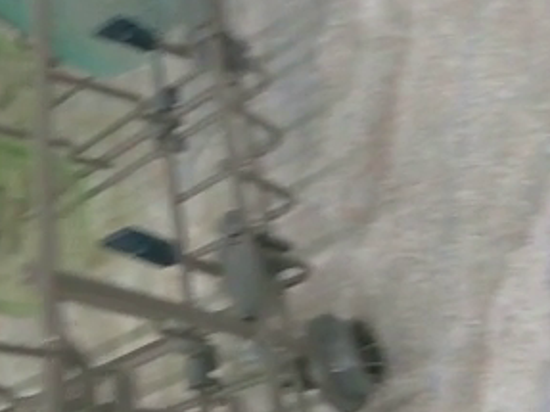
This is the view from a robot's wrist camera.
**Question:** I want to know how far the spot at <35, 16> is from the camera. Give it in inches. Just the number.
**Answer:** 7.7

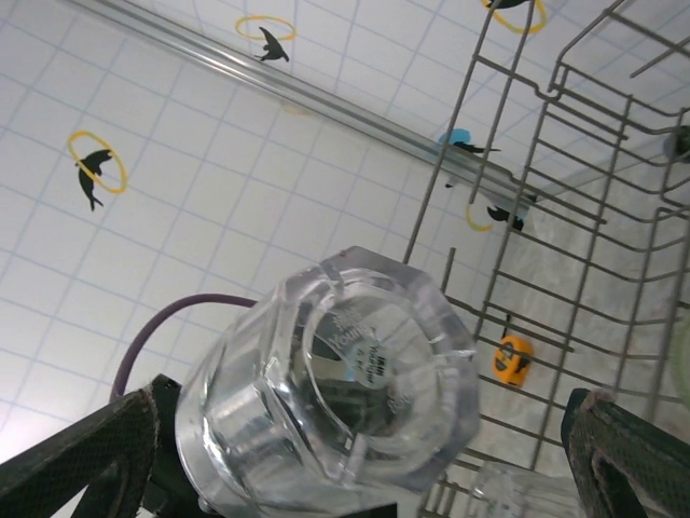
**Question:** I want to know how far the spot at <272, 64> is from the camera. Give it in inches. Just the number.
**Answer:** 26.3

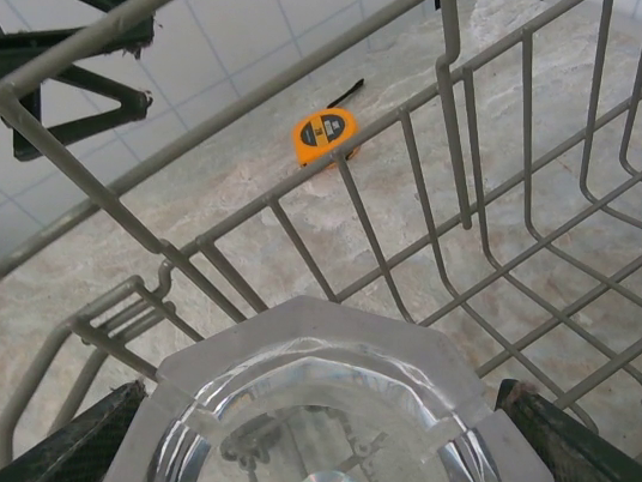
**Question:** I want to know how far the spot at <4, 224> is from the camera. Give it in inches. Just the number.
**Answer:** 20.0

